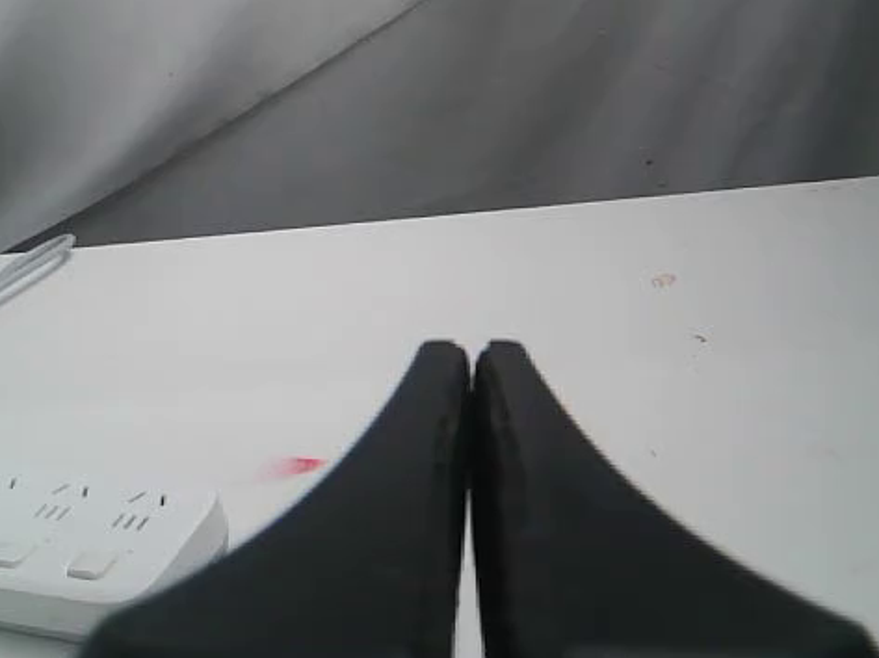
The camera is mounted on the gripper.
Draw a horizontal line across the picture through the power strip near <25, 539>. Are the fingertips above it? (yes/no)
yes

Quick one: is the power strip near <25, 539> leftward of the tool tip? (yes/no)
yes

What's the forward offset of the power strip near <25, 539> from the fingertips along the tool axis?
8.6 inches

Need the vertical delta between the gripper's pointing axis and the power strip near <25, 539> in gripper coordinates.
7.9 inches down

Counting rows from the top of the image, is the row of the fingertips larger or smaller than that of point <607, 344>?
larger

